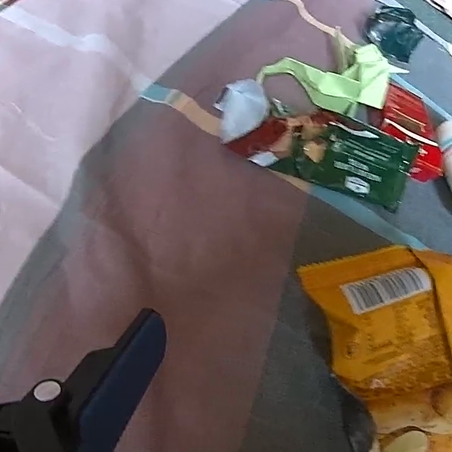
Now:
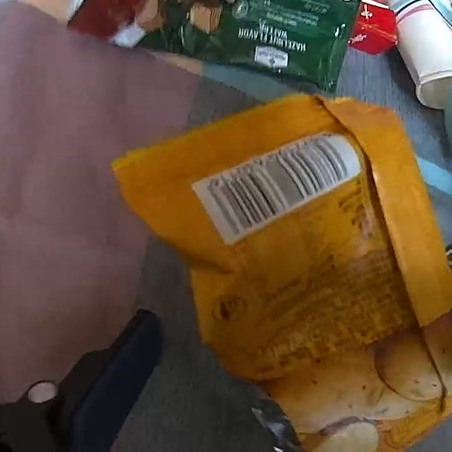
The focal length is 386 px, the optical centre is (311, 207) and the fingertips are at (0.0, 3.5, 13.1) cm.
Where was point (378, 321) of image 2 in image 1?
[435, 376]
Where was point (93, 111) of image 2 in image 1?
[240, 212]
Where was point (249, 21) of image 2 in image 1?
[342, 155]
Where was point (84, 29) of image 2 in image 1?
[235, 149]
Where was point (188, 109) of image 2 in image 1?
[302, 219]
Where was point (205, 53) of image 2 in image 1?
[312, 177]
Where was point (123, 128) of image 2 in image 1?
[261, 226]
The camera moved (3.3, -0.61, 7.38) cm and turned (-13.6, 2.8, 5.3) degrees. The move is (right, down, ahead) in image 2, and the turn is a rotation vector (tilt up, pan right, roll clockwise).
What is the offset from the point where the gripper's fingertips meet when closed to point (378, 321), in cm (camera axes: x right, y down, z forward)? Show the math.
Same point in image 1: (435, 376)
Lens distortion: too large to triangulate
Depth by eye ≈ 10.3 cm
Right of the camera ≈ 1.9 cm
Down from the camera ≈ 3.2 cm
Offset = (right, down, depth) - fingertips = (1.9, 3.2, 10.3) - (0.0, 3.5, 13.1) = (1.9, -0.3, -2.8) cm
Would the fingertips close on that exact spot? maybe
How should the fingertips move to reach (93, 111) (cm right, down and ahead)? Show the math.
Same point in image 1: (240, 212)
Lens distortion: too large to triangulate
Depth by eye ≈ 13.0 cm
Right of the camera ≈ -8.5 cm
Down from the camera ≈ -3.7 cm
Offset = (right, down, depth) - fingertips = (-8.5, -3.7, 13.0) - (0.0, 3.5, 13.1) = (-8.5, -7.2, -0.1) cm
Would the fingertips close on that exact spot? no
